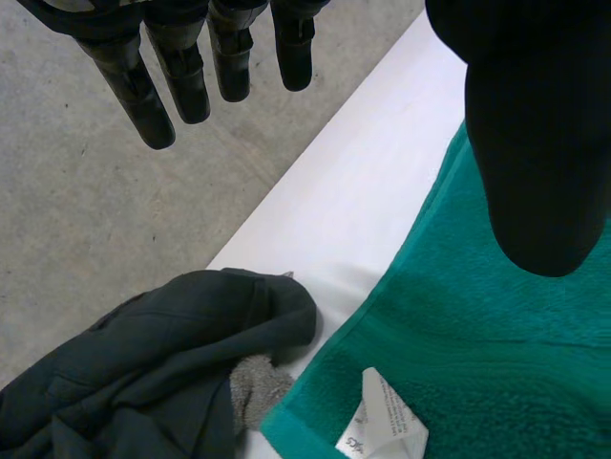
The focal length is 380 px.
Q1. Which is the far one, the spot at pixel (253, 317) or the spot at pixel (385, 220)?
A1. spot at pixel (385, 220)

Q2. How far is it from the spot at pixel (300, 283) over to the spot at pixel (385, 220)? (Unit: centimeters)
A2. 10.5

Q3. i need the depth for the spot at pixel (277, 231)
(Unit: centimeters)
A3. 52.0

